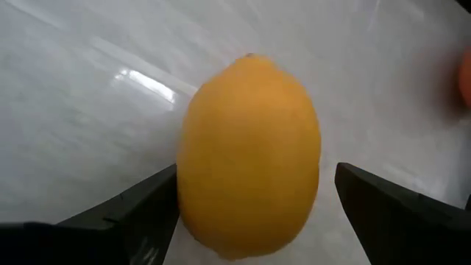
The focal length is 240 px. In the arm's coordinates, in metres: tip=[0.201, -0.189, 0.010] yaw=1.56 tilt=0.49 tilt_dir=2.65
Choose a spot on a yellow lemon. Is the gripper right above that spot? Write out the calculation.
Yellow lemon: pixel (249, 154)
Going straight down, the gripper lands at: (262, 174)
Error right in the picture ≈ -0.014 m
Error up in the picture ≈ 0.009 m
Picture right, in the arm's axes = (cos(yaw), sin(yaw)) = (cos(1.56), sin(1.56)) = (0.011, 1.000)
Picture up, in the arm's axes = (-sin(yaw), cos(yaw)) = (-1.000, 0.011)
Move = error right * picture right + error up * picture up = -0.014 * (0.011, 1.000) + 0.009 * (-1.000, 0.011) = (-0.009, -0.014) m
Goal = tip + move = (0.201, -0.189) + (-0.009, -0.014) = (0.192, -0.203) m
Length of the move = sqrt((-0.009)^2 + (-0.014)^2) = 0.017 m
Lined up (within 0.02 m)? 0.017 < 0.02, so yes
